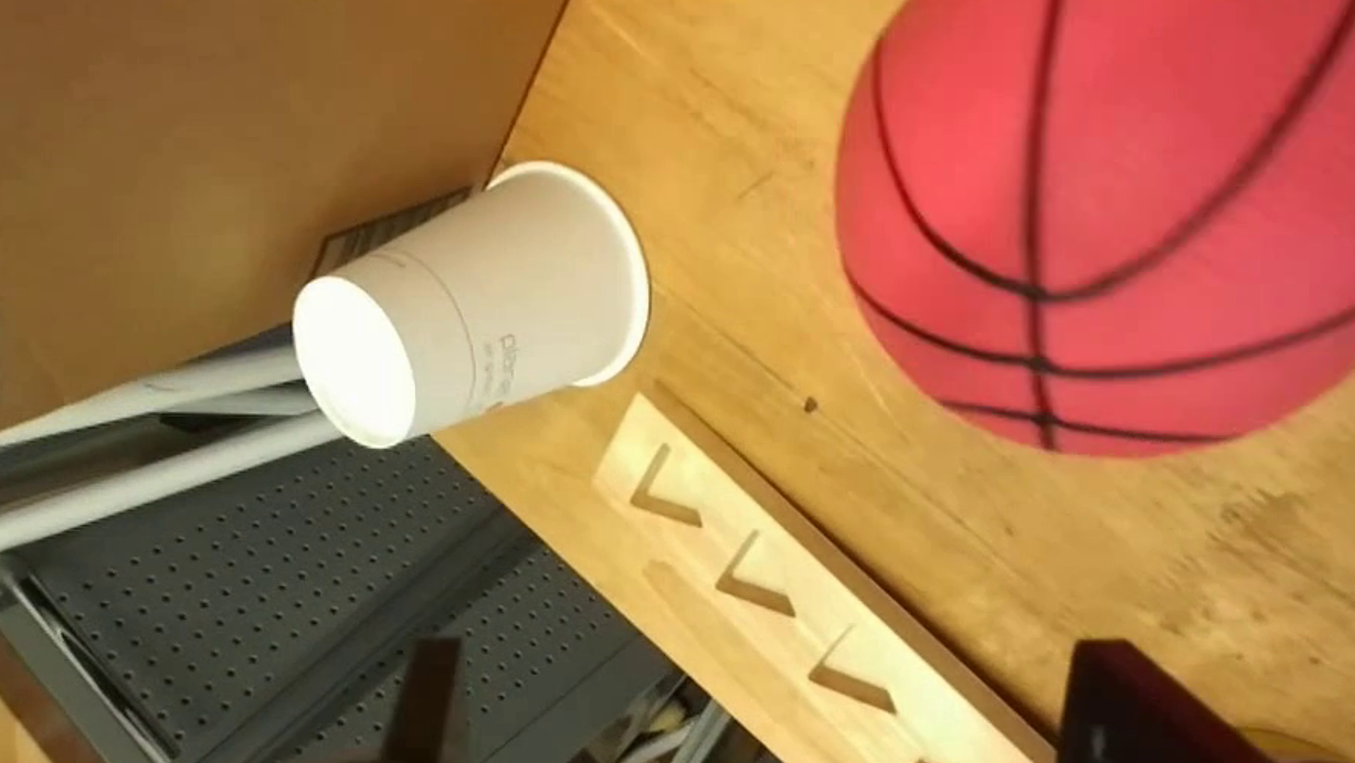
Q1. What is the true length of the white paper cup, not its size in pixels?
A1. Roughly 129 mm

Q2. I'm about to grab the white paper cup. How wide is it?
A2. Roughly 68 mm

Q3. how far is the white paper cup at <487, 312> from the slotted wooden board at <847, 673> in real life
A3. Roughly 185 mm

